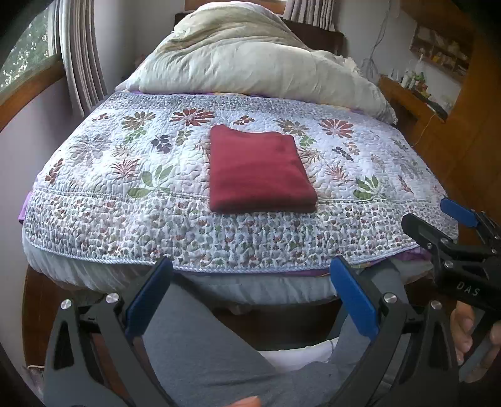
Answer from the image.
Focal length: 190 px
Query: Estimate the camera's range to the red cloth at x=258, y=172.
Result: Estimated at 42.5 centimetres.
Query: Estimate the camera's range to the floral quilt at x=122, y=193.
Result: Estimated at 40.1 centimetres.
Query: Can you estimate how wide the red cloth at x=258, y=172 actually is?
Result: I'd say 23.1 centimetres.
